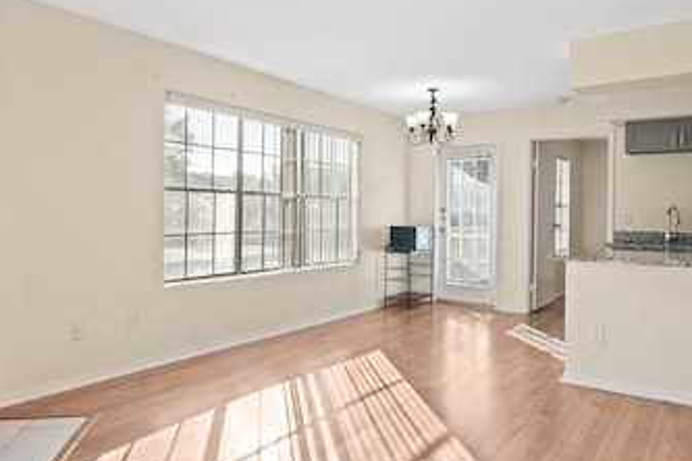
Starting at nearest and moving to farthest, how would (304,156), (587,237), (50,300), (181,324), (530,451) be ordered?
(530,451), (50,300), (181,324), (304,156), (587,237)

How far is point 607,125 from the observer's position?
5959mm

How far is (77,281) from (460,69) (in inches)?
138

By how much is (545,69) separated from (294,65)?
218cm

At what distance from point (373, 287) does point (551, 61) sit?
3.50m

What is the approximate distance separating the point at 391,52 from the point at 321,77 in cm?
105

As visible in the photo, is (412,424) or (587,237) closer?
(412,424)

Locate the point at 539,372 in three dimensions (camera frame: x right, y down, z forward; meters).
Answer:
(1.49, 1.09, 4.45)

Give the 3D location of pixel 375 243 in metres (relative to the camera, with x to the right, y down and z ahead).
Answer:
(0.35, 0.15, 7.00)

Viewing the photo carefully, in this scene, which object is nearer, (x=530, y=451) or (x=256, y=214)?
(x=530, y=451)

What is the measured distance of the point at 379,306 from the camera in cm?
712

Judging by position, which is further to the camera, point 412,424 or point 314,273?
point 314,273

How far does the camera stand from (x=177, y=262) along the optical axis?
14.9 feet

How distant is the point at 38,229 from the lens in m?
3.52

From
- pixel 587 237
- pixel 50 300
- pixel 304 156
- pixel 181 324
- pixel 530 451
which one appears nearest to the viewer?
pixel 530 451

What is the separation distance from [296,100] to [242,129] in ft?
2.61

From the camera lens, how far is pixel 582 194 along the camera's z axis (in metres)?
8.01

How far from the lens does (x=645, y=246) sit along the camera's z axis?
18.0ft

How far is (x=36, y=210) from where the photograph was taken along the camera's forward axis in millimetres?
3503

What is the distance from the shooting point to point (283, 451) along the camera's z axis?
2960 millimetres

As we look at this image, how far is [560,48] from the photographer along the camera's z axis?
166 inches

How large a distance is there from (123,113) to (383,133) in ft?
12.3

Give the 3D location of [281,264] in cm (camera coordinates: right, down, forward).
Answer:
(-66, 33, 566)
